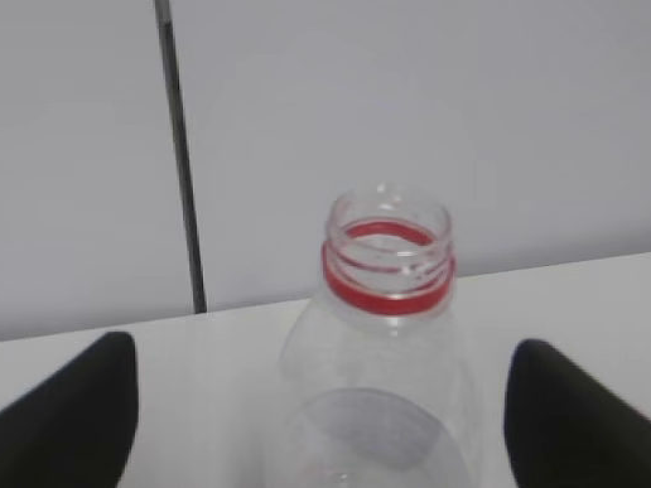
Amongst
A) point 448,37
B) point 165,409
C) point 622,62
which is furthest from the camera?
point 622,62

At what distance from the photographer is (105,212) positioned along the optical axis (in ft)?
1.264

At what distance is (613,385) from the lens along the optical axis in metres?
0.396

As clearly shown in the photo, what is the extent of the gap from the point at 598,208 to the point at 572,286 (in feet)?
0.220

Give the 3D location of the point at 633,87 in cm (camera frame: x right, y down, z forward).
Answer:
(21.0, -10.7, 42.3)

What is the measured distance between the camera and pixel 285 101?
36.6 cm

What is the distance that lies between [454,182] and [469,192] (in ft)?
0.055

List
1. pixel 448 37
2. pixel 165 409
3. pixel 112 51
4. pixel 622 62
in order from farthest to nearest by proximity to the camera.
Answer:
pixel 622 62
pixel 448 37
pixel 112 51
pixel 165 409

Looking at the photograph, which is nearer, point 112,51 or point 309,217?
point 112,51

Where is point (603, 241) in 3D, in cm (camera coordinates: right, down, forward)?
(22.5, -0.3, 51.1)

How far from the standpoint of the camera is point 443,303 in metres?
0.443

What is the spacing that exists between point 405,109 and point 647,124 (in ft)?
0.619

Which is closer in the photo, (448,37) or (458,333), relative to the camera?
(448,37)

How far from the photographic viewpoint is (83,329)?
439mm

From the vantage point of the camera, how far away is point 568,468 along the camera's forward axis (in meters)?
0.084

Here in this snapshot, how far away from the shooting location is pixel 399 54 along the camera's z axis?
0.365 m

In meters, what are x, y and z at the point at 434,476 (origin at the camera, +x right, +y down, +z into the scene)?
(0.058, 0.123, 0.343)

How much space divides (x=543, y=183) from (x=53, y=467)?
0.432 metres

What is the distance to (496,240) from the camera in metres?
0.482

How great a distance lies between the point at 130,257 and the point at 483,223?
25.5 centimetres

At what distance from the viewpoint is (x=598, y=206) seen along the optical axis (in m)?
0.486

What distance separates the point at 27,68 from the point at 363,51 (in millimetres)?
185
